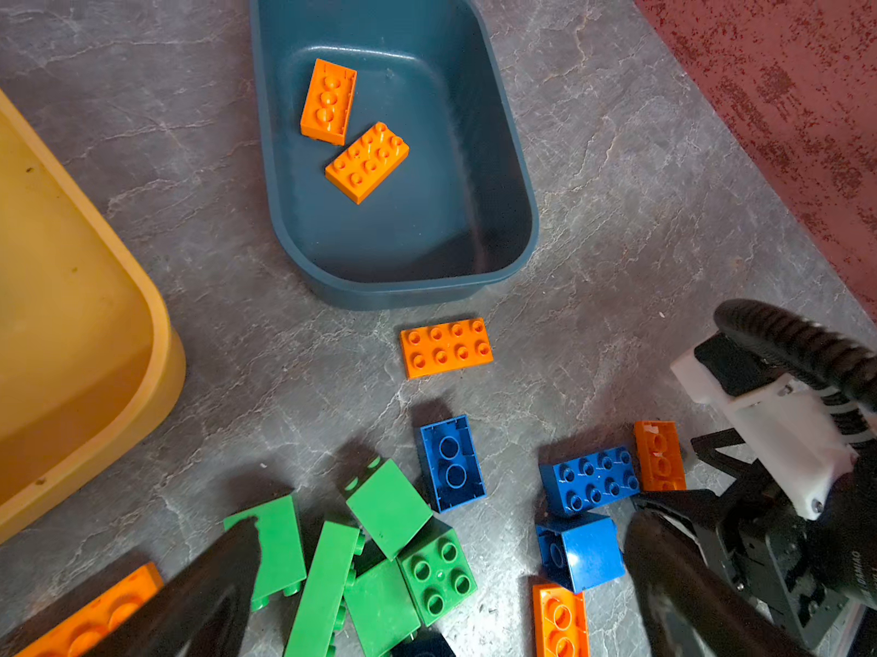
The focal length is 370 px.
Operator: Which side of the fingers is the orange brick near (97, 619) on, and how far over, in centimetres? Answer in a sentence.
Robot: Relative to the jaws, the side-to-side position of the orange brick near (97, 619) is 16.0 centimetres to the left.
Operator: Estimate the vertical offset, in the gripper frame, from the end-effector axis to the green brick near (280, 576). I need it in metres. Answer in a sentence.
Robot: The TCP, moving up or down in the tool frame to center on the green brick near (280, 576), needs to go 0.095 metres down.
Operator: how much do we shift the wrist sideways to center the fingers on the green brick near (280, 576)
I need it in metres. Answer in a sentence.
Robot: Laterally, the green brick near (280, 576) lies away from the gripper tips by 0.078 metres to the left.
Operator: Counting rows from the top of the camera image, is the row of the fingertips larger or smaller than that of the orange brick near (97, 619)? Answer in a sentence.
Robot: The row number is smaller for the fingertips.
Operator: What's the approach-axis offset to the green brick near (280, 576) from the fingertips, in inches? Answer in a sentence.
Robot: For the fingertips to be even with the green brick near (280, 576), the arm must advance 2.0 inches.
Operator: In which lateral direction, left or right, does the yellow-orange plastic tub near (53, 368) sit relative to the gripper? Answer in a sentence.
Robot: To line up with the yellow-orange plastic tub near (53, 368), the gripper must shift left.
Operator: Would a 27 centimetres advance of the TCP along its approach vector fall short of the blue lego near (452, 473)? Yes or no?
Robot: No
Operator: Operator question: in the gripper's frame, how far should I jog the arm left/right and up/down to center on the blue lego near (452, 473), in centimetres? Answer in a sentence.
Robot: To center the blue lego near (452, 473) on the tool axis, the gripper moves 0.8 centimetres to the right and 9.6 centimetres down.
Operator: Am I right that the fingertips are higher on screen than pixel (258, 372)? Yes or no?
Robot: No.
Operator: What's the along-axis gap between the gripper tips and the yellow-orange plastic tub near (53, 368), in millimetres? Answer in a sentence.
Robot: The axial distance from the jaws to the yellow-orange plastic tub near (53, 368) is 111 millimetres.
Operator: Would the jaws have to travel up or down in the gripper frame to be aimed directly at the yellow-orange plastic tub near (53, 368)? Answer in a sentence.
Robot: To aim directly at the yellow-orange plastic tub near (53, 368), the end effector must shift, in its own frame, down.
